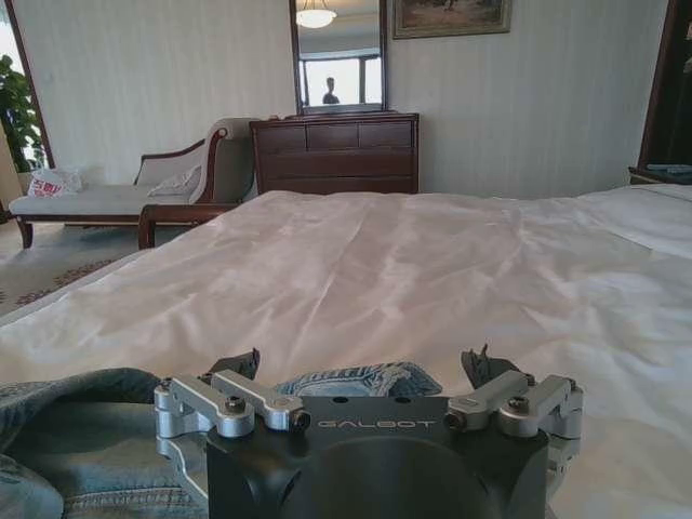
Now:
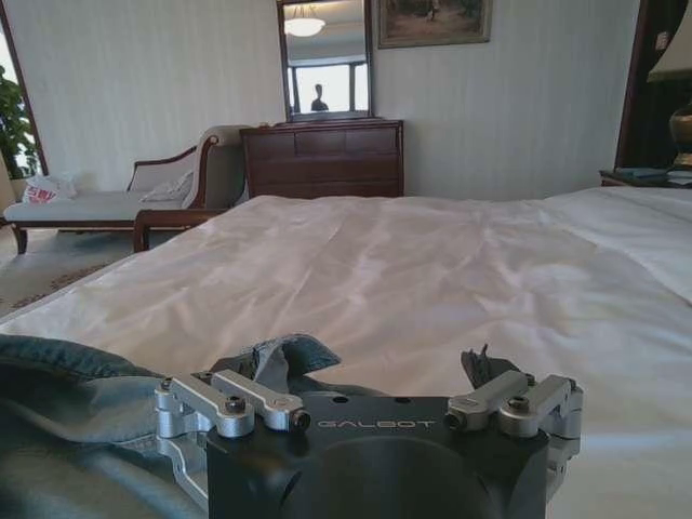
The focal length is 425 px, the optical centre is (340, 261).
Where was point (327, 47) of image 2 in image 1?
[337, 39]
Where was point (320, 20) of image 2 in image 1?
[331, 11]
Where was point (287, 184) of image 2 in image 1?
[297, 179]
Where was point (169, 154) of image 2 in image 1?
[177, 147]
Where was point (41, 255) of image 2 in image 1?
[47, 249]
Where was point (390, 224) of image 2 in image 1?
[415, 223]
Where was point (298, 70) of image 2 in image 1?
[309, 64]
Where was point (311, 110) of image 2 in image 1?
[323, 103]
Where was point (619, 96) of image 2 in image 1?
[645, 90]
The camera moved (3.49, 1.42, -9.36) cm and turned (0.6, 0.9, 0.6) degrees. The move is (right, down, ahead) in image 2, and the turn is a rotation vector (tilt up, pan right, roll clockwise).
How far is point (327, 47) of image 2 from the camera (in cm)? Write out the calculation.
Match in image 1: (337, 39)
Lens distortion: small
Corrected for the turn = (337, 39) rotated by (-0.6, -0.9, -0.6) degrees = (328, 45)
Disparity in y = 45 - 47 = -2 px, too small to triangulate
Depth by eye ~ 318.7 cm
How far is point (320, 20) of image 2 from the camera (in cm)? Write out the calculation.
Match in image 1: (331, 11)
Lens distortion: small
Corrected for the turn = (331, 11) rotated by (-0.6, -0.9, -0.6) degrees = (322, 17)
Disparity in y = 17 - 20 = -3 px, too small to triangulate
Depth by eye ~ 312.9 cm
